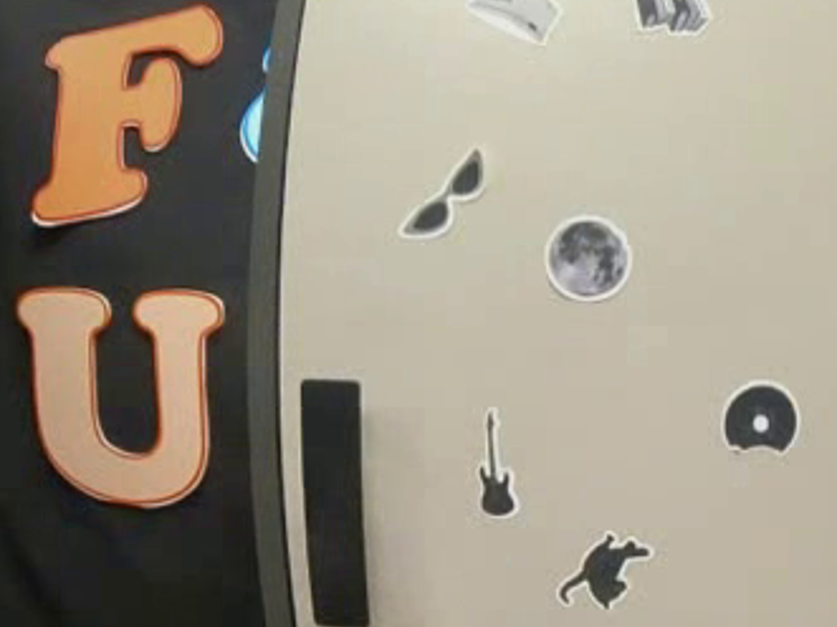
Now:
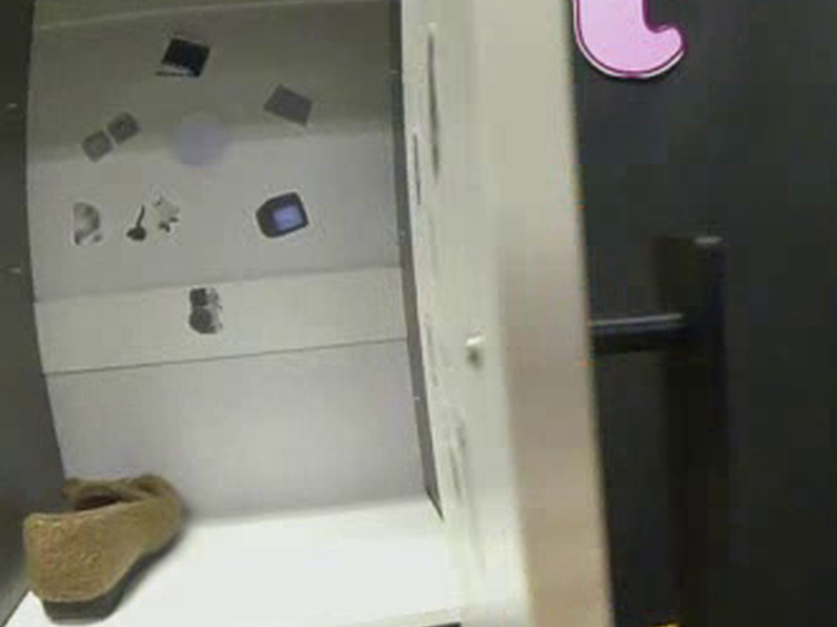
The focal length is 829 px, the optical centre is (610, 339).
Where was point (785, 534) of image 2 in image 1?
out of view
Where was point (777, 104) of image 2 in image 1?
out of view
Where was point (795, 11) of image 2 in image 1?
out of view
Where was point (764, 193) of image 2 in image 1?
out of view
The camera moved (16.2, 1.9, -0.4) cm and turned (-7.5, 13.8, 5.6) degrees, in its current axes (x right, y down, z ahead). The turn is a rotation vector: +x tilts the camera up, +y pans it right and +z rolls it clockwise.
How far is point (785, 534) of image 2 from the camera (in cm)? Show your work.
In image 1: out of view, so can't triangulate
Estimated depth ≈ 136.6 cm
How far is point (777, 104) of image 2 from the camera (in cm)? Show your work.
In image 1: out of view, so can't triangulate
Estimated depth ≈ 134.3 cm
